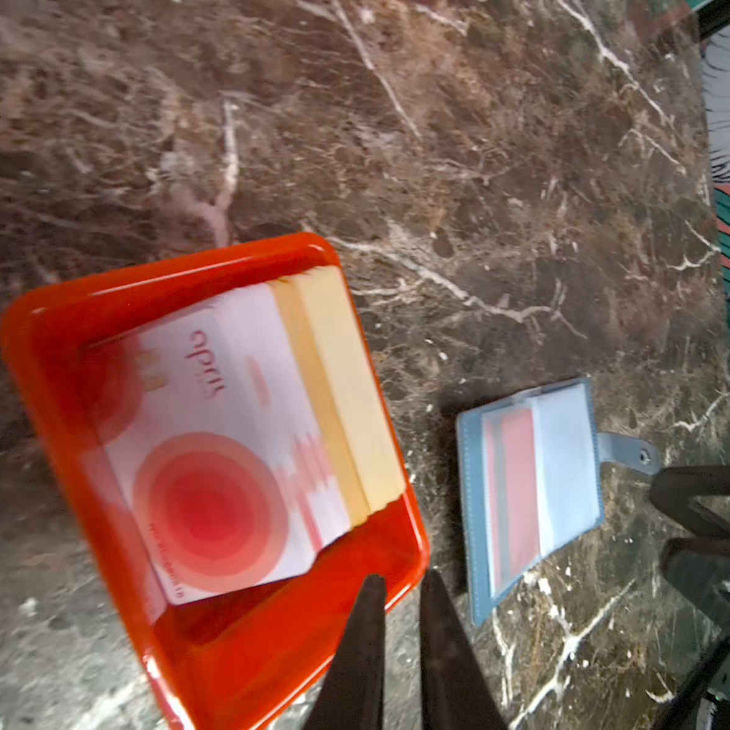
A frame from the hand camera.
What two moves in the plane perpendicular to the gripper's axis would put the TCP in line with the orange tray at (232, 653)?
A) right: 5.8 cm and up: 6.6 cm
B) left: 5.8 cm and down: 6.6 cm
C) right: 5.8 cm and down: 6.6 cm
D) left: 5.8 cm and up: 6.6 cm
B)
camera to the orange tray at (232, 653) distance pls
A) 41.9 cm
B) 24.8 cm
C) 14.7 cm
C)
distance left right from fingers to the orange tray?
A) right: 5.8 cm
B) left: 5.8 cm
B)
